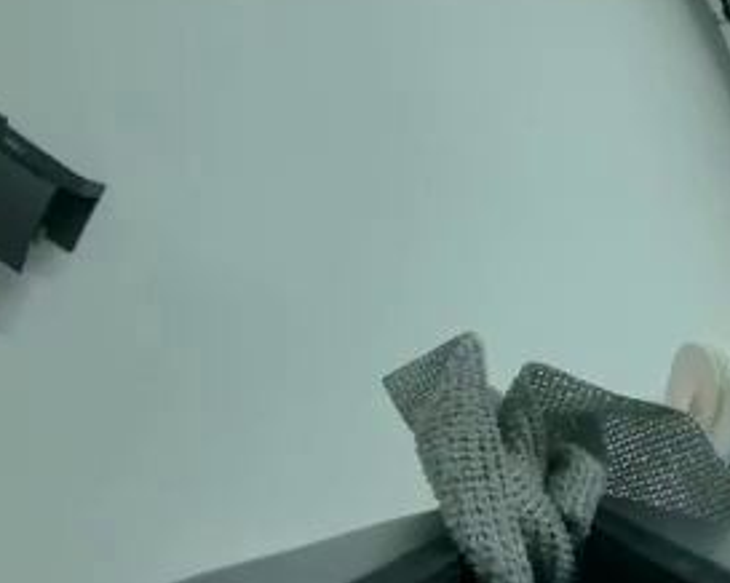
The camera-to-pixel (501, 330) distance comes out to 78 cm.
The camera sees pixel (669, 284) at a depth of 96 cm.
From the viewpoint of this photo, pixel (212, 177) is 58 cm away.
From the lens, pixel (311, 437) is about 68 cm away.
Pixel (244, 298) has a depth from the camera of 62 cm.
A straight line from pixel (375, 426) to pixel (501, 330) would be 31 cm long.
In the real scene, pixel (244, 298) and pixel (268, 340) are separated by 7 cm, point to point.
